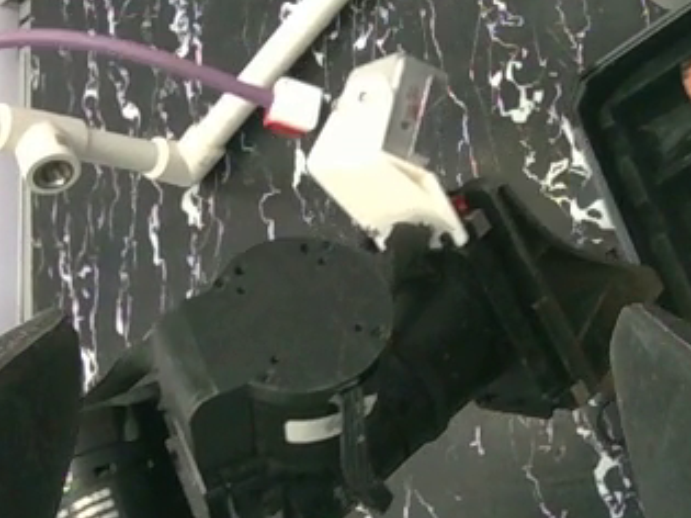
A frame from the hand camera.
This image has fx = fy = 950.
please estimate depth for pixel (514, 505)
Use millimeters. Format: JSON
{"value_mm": 536}
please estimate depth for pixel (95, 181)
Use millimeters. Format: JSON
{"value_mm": 884}
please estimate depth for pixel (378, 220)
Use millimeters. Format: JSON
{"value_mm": 362}
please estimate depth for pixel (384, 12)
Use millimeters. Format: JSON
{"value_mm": 651}
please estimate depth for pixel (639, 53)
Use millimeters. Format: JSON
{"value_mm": 454}
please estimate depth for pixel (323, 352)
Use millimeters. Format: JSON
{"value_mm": 277}
